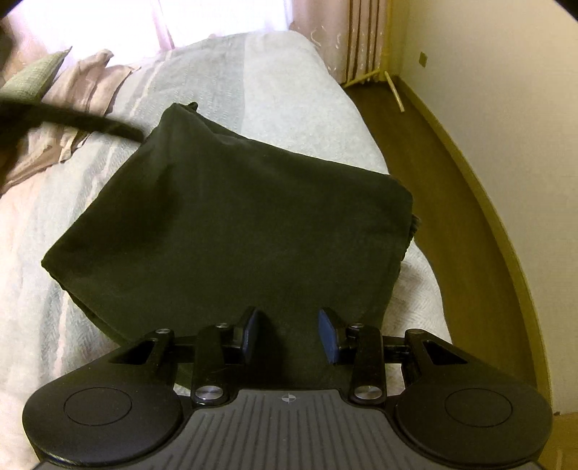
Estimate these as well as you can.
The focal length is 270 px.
Query: Give me the depth of pixel (261, 132). Tell me briefly.
Result: Pixel (261, 132) sits about 427 millimetres away.
Query: Tell me the distance from the camera to pixel (120, 68). Tell me briefly.
Result: Approximately 676 millimetres.
Query: Along the optical axis, what's the offset from pixel (265, 72) to pixel (462, 193)? Tell me briefly.
Result: Close to 599 millimetres.
Query: Estimate how far from the lens pixel (352, 144) is. Tell me briefly.
Result: Approximately 400 millimetres.
Query: What's farther from the viewpoint: pixel (377, 86) or pixel (338, 36)? Tell me briefly.
Result: Pixel (377, 86) is the farther one.
